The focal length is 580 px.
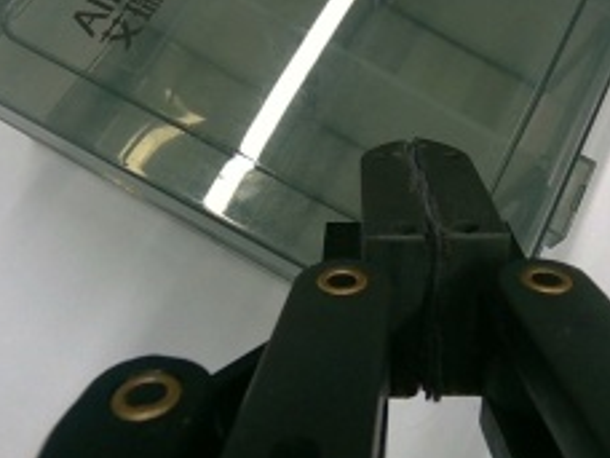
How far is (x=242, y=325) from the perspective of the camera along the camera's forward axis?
16.1cm

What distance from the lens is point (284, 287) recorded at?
165mm

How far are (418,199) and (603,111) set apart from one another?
123 mm

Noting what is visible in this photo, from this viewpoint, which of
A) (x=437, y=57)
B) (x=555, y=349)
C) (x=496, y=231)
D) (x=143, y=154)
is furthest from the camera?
(x=437, y=57)

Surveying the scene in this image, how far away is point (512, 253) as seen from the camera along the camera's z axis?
8.5 cm

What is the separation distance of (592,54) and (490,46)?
0.039 m

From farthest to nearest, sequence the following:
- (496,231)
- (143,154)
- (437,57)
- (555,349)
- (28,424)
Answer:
(437,57), (28,424), (143,154), (496,231), (555,349)

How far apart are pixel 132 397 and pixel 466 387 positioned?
49 millimetres

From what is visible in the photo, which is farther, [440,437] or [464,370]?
[440,437]

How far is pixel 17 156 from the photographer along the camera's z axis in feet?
0.563

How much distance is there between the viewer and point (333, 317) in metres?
0.072

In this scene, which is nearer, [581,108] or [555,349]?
[555,349]

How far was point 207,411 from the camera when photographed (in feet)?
0.211

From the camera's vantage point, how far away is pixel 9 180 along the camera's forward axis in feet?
0.556

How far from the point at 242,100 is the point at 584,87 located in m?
0.084

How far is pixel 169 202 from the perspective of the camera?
0.130 metres

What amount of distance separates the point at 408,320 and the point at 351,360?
2.5 centimetres

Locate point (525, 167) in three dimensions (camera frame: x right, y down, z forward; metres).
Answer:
(0.051, -0.014, 0.129)

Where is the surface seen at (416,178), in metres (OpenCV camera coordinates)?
(0.020, -0.009, 0.101)

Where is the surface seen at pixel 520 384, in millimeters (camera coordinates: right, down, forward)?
(28, 20, 72)

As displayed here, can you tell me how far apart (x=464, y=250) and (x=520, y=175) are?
0.182 ft

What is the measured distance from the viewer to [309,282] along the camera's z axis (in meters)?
0.079
